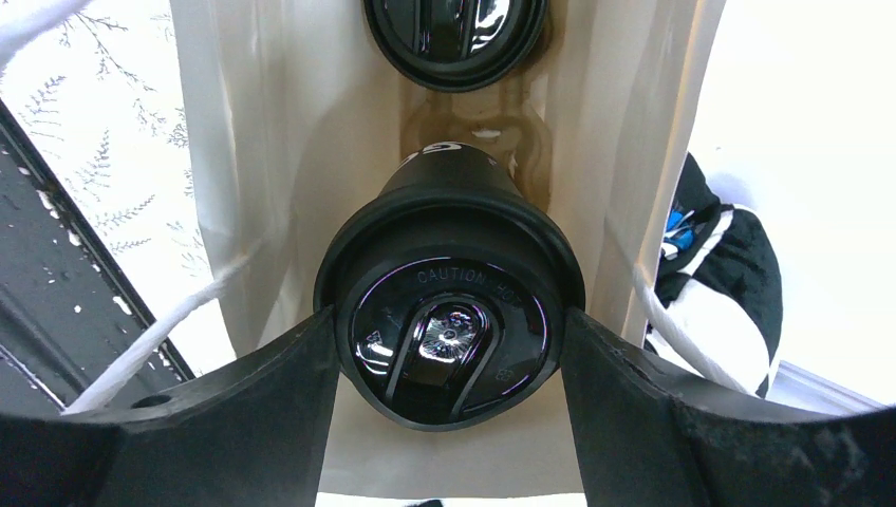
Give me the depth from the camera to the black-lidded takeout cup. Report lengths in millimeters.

126

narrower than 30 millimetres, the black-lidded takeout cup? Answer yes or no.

No

